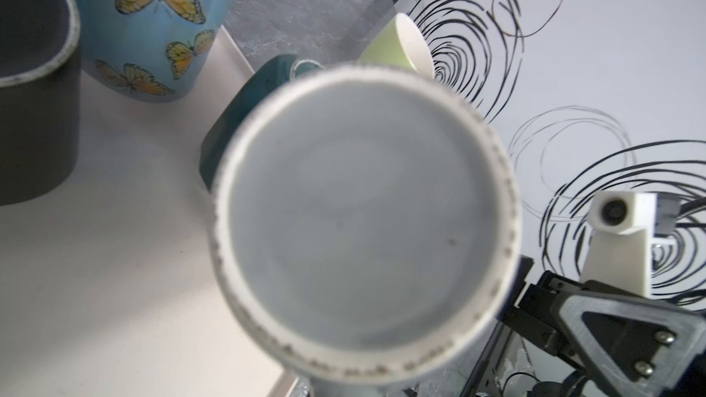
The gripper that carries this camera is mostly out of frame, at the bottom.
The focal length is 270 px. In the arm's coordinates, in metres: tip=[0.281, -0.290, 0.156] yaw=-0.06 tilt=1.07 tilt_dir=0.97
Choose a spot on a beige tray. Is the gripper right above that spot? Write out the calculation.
Beige tray: pixel (115, 377)
Going straight down, the gripper lands at: (200, 376)
Error right in the picture ~ -0.047 m
Error up in the picture ~ 0.001 m
Picture right, in the arm's axes = (cos(yaw), sin(yaw)) = (cos(-0.06), sin(-0.06)) = (0.998, -0.060)
Picture up, in the arm's axes = (-sin(yaw), cos(yaw)) = (0.060, 0.998)
Move = error right * picture right + error up * picture up = -0.047 * (0.998, -0.060) + 0.001 * (0.060, 0.998) = (-0.047, 0.004) m
New position = tip + move = (0.281, -0.290) + (-0.047, 0.004) = (0.234, -0.286) m
Distance to move = sqrt((-0.047)**2 + 0.004**2) = 0.047 m
Lined up (within 0.02 m)? 0.047 >= 0.02, so no
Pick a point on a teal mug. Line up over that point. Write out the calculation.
Teal mug: pixel (284, 67)
Going straight down, the gripper lands at: (200, 376)
Error right in the picture ~ -0.019 m, ignoring height (the point only appears right of the landing spot because of the viewpoint)
Error up in the picture ~ 0.160 m
Picture right, in the arm's axes = (cos(yaw), sin(yaw)) = (cos(-0.06), sin(-0.06)) = (0.998, -0.060)
Picture up, in the arm's axes = (-sin(yaw), cos(yaw)) = (0.060, 0.998)
Move = error right * picture right + error up * picture up = -0.019 * (0.998, -0.060) + 0.160 * (0.060, 0.998) = (-0.009, 0.161) m
New position = tip + move = (0.281, -0.290) + (-0.009, 0.161) = (0.272, -0.129) m
Distance to move = sqrt((-0.009)**2 + 0.161**2) = 0.161 m
Lined up before the move (within 0.02 m)? 0.161 >= 0.02, so no
